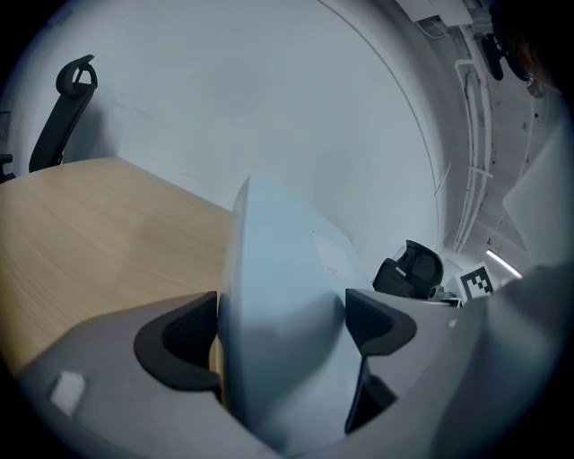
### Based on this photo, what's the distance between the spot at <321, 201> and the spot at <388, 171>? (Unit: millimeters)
609 millimeters

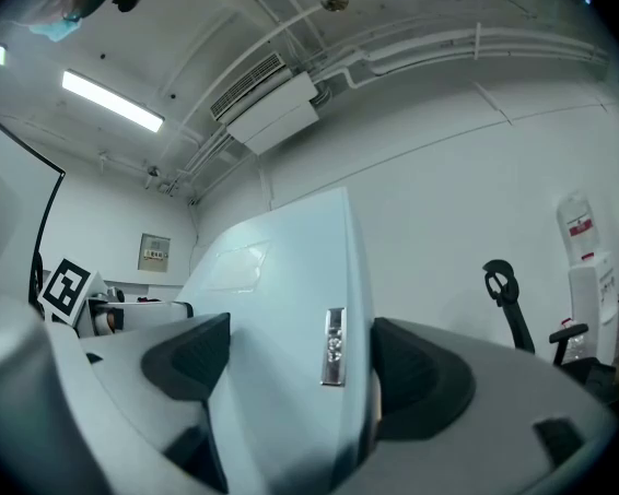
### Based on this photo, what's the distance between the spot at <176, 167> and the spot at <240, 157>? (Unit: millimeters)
1039 millimeters

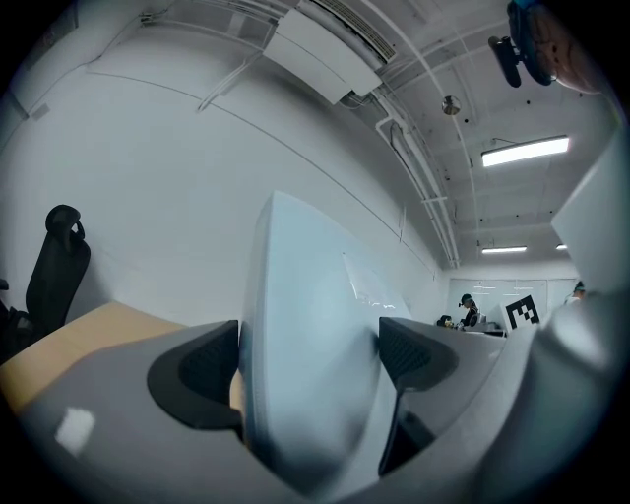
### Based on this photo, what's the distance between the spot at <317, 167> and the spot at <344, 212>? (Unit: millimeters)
470 millimeters

